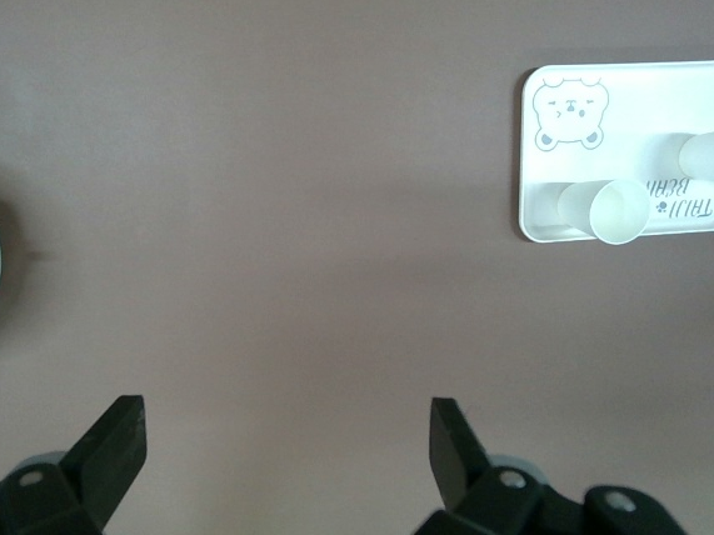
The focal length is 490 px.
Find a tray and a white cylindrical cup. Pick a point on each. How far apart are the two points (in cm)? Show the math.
Tray: pixel (598, 121), depth ≈ 61.6 cm
White cylindrical cup: pixel (609, 210), depth ≈ 56.7 cm
Gap in the image plane ≈ 11.8 cm
Depth gap = 61.6 - 56.7 = 4.9 cm
Total distance = √(gap in the image plane² + depth gap²) = √(11.8² + 4.9²) = 12.8 cm
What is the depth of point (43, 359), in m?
0.595
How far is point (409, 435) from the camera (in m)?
0.668
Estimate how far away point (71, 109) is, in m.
0.550
